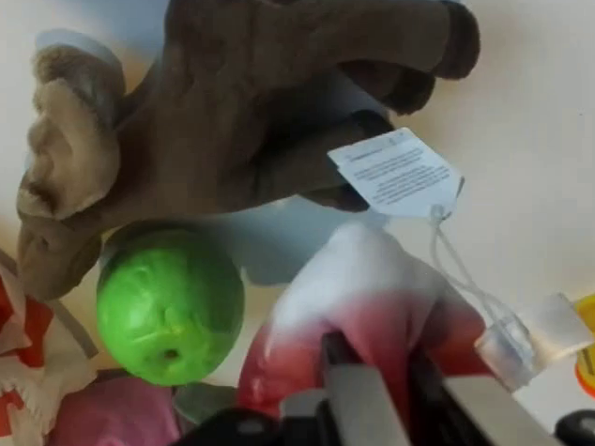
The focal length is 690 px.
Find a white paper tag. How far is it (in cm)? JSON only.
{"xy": [403, 178], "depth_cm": 31.9}
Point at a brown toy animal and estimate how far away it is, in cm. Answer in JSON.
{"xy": [186, 155], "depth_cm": 27.9}
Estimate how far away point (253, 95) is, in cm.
26.9
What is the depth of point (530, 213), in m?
0.379
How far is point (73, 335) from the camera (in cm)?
41.9
